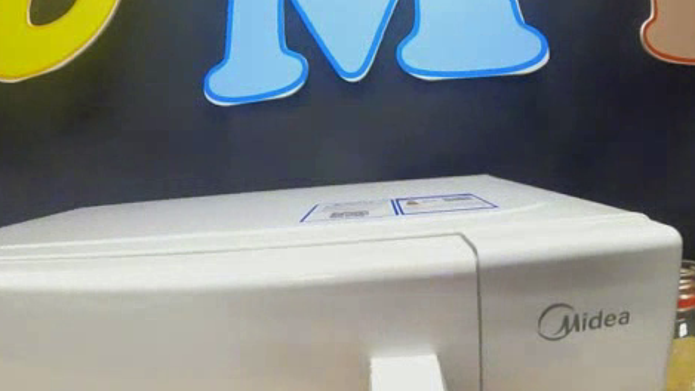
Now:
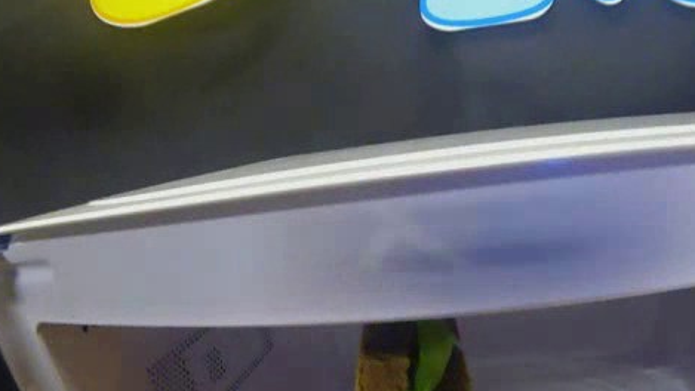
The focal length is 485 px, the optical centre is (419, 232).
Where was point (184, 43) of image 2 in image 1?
[40, 101]
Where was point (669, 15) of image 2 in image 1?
[408, 88]
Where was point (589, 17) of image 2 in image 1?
[337, 91]
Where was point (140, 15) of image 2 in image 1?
[11, 73]
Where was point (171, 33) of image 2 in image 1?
[33, 87]
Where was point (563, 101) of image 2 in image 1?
[304, 165]
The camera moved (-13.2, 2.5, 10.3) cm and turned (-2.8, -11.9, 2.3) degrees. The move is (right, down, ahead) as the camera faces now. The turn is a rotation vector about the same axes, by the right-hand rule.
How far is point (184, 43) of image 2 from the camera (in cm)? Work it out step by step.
Same point in image 1: (40, 101)
Lens distortion: too large to triangulate
Depth ≈ 39.4 cm
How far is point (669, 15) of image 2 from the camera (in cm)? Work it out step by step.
Same point in image 1: (408, 88)
Lens distortion: too large to triangulate
Depth ≈ 32.0 cm
